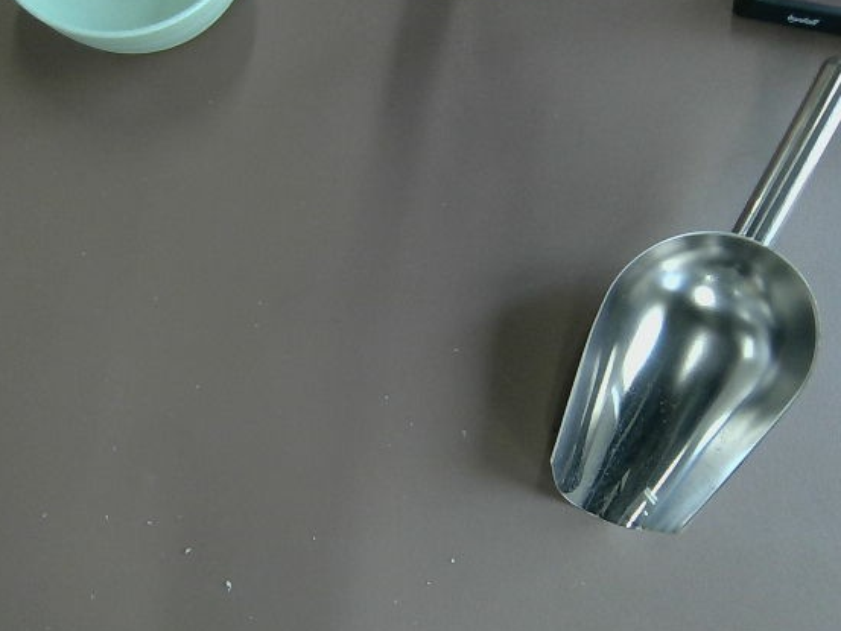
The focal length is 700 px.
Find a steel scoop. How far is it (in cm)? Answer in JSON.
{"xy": [700, 347], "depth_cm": 34.1}
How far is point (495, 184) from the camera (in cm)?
37.5
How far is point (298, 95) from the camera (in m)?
0.386
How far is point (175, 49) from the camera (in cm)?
39.2
